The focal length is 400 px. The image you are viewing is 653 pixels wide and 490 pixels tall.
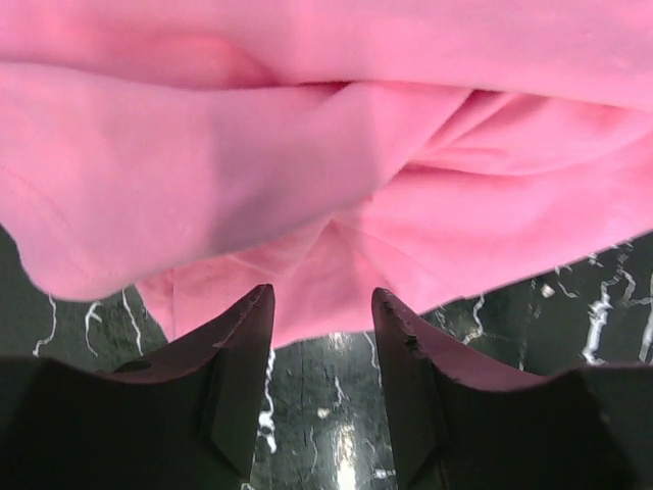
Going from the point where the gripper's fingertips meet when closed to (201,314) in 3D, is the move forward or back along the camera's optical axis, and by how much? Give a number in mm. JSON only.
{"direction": "forward", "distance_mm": 25}

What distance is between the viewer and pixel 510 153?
16.1 centimetres

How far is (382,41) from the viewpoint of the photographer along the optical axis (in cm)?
12.6

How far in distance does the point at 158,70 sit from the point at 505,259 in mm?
164

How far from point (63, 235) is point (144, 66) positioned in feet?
0.22

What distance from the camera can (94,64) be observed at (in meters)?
0.14

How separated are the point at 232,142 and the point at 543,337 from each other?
19.5 cm

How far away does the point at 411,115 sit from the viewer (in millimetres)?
134

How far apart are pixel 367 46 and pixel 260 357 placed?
10.6cm

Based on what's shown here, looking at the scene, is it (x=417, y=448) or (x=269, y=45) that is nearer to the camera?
(x=417, y=448)

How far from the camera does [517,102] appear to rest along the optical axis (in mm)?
143

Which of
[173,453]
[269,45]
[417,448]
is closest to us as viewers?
[173,453]

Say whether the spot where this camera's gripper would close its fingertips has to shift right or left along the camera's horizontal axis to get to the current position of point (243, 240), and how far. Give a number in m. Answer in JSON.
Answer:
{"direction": "left", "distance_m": 0.026}

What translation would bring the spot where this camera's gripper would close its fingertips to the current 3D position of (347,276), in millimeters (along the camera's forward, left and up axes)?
(39, -11, 6)

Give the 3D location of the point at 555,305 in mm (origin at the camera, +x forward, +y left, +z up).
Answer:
(214, -123, -31)

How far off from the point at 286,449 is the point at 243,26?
0.666ft

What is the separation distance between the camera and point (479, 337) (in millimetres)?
213

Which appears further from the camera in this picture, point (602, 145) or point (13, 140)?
point (602, 145)

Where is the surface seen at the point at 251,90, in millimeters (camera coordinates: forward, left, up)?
(129, 25, 52)

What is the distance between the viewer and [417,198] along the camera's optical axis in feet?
0.55

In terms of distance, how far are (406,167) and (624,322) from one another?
0.17 metres

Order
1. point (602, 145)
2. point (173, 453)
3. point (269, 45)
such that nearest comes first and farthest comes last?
1. point (173, 453)
2. point (269, 45)
3. point (602, 145)

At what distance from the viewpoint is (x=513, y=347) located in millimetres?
217

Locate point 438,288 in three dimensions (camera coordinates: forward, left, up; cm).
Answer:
(18.3, -5.1, -1.8)

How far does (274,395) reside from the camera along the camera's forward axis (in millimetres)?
207

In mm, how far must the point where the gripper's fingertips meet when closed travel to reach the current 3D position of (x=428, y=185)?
66

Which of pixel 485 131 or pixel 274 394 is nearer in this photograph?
pixel 485 131
